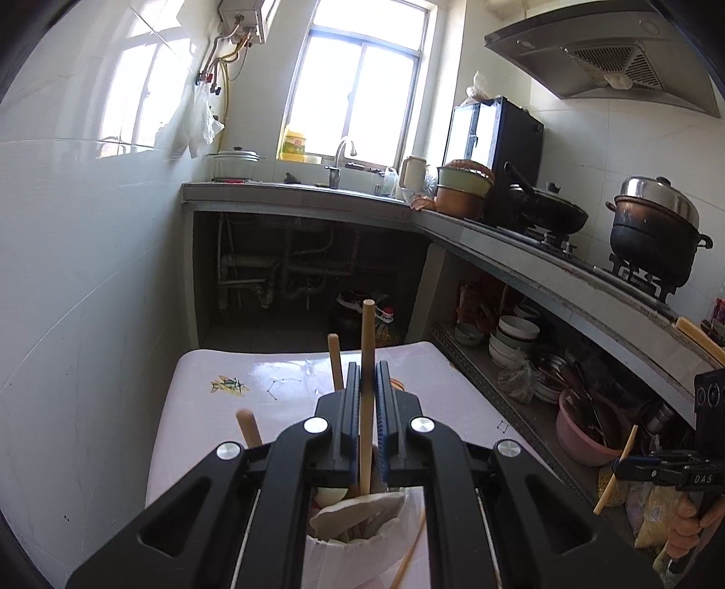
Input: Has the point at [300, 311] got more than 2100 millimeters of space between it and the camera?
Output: Nope
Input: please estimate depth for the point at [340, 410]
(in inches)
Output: 3.5 inches
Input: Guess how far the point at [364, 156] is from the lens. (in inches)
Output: 62.5 inches
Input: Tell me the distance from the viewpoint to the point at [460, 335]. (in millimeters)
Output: 939 millimeters
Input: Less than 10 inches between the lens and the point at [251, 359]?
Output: Nope
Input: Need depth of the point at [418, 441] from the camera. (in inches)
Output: 3.0 inches
